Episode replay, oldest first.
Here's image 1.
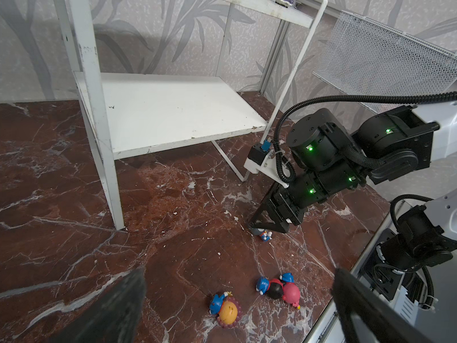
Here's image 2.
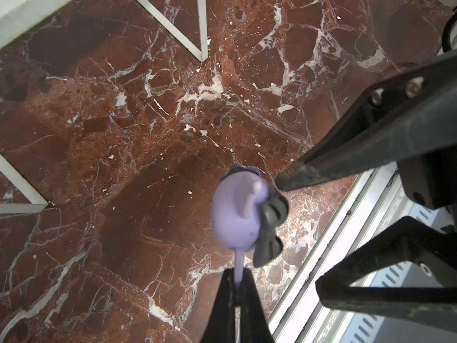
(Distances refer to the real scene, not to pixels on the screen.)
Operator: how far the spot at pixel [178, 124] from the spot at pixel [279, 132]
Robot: Approximately 15.3 centimeters
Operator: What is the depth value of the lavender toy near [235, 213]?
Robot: Approximately 8.2 centimeters
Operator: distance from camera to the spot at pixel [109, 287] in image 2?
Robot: Approximately 24.4 centimeters
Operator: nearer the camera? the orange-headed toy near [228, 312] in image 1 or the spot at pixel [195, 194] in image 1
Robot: The orange-headed toy near [228, 312] in image 1
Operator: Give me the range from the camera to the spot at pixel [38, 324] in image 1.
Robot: Approximately 24.9 centimeters
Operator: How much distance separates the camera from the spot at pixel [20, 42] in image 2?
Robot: Approximately 28.6 centimeters
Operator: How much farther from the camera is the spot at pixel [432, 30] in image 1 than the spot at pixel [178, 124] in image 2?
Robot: 22.0 centimeters
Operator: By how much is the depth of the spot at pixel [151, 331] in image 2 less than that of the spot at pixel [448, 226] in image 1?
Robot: 7.2 centimeters
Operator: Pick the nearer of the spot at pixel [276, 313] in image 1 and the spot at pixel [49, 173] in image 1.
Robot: The spot at pixel [276, 313] in image 1
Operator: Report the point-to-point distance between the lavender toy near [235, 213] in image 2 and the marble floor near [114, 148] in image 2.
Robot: Approximately 25.1 centimeters
